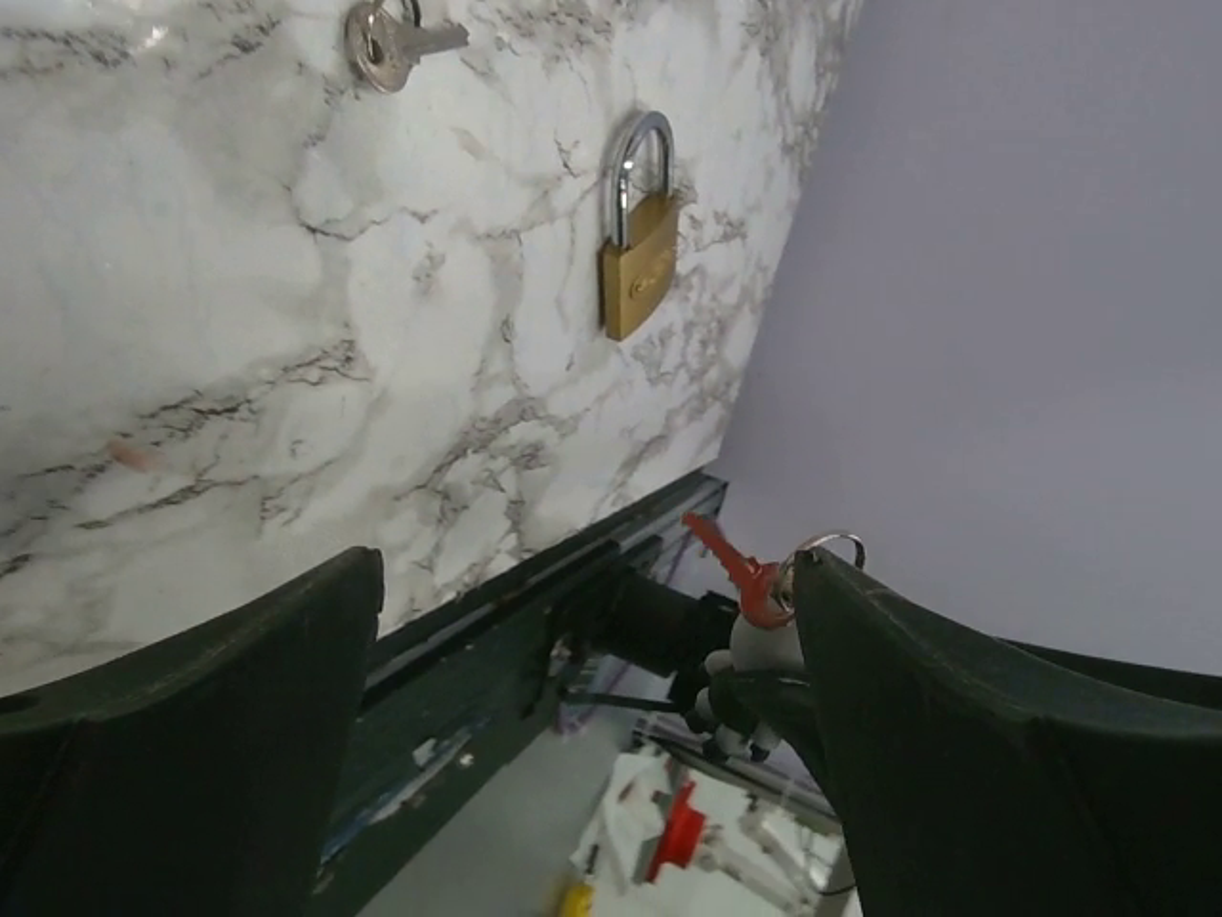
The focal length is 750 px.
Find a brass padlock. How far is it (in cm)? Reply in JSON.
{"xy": [642, 247], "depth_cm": 35.0}
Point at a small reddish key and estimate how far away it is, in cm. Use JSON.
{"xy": [753, 577], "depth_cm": 17.5}
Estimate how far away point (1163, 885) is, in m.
0.05
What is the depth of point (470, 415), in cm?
29.4
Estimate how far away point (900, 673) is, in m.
0.09
